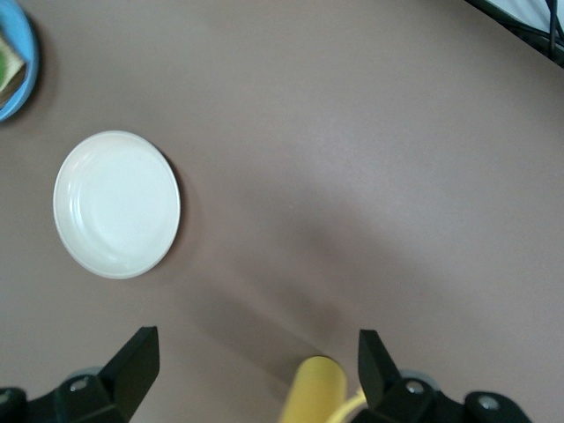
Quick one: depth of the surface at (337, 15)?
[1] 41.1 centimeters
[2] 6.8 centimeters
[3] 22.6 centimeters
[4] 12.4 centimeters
1
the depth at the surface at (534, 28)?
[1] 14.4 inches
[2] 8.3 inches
1
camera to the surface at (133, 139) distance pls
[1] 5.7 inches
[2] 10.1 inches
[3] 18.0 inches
3
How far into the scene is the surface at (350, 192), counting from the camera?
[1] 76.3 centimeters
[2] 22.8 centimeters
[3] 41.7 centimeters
3
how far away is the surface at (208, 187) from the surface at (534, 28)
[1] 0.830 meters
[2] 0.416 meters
2
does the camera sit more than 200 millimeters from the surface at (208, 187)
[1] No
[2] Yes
2
